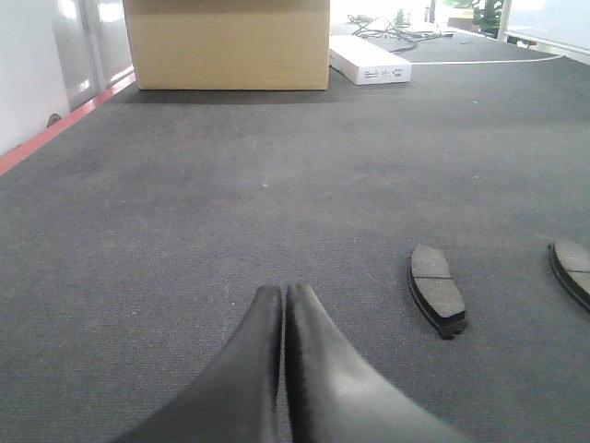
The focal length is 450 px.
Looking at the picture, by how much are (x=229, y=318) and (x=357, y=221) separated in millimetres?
199

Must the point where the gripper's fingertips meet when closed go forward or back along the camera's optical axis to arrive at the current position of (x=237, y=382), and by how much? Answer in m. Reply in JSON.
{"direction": "back", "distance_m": 0.047}

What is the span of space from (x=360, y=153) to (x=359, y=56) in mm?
620

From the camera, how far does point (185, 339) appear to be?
0.347 m

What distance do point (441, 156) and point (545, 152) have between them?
156 mm

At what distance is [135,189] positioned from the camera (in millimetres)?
590

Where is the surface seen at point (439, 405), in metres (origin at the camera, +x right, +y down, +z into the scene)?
(0.100, 0.129, 0.291)

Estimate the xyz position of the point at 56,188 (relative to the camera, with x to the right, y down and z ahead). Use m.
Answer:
(-0.294, -0.018, 0.598)

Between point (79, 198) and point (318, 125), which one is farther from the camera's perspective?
point (318, 125)

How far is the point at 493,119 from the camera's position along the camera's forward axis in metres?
0.845

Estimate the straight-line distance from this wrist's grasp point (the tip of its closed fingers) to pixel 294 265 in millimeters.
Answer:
311

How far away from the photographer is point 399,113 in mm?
889

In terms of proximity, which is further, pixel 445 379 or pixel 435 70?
pixel 435 70

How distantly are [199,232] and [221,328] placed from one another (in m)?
0.154

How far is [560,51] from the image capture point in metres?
1.490

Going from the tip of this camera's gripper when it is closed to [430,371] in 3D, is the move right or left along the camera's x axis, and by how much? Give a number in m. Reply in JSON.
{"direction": "right", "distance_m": 0.102}

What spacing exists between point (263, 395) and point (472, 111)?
3.074ft

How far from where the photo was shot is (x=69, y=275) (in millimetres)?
424

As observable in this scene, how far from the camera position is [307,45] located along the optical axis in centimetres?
104.4

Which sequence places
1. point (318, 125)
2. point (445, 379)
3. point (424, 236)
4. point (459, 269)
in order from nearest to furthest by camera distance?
1. point (445, 379)
2. point (459, 269)
3. point (424, 236)
4. point (318, 125)

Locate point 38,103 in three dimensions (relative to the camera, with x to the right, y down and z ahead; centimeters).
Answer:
(-46.2, -18.7, 86.8)

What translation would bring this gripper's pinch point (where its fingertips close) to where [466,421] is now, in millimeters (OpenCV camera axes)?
(112, 104, 160)

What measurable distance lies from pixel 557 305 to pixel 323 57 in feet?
2.665

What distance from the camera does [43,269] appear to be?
1.419ft

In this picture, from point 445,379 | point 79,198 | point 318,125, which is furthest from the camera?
point 318,125

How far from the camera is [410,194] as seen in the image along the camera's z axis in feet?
1.842

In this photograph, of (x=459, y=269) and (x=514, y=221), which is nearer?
(x=459, y=269)
